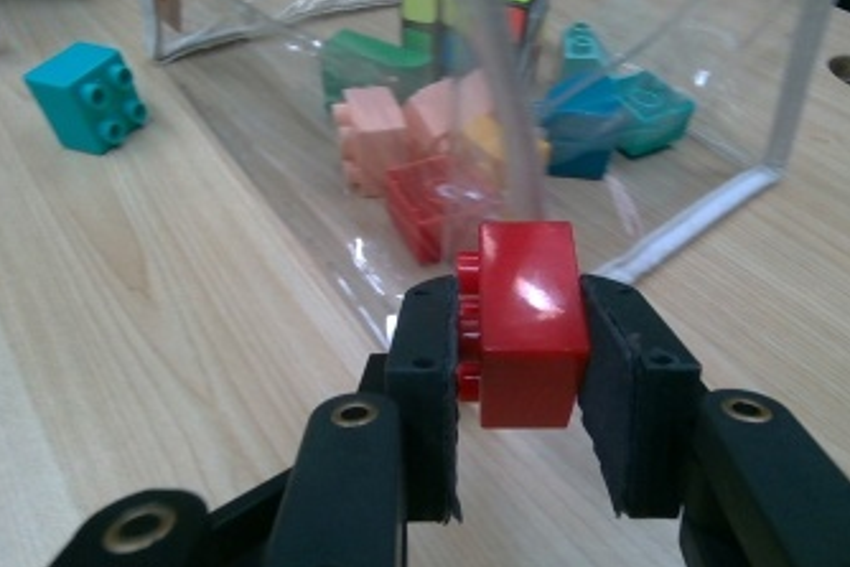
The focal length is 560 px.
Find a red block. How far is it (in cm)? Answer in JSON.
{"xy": [522, 336], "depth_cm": 9.3}
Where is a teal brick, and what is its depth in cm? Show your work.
Pixel: (82, 85)
Edge pixels: (48, 122), (130, 75)
Apparent size = sqrt((130 - 48)^2 + (122 - 75)^2) = 95 px
Actual size: about 3.6 cm
Depth = focal length * actual size / apparent size = 560 * 3.6 / 95 = 21.2 cm
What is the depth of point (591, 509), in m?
0.151
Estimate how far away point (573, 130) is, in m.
0.228
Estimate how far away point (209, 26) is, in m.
0.308
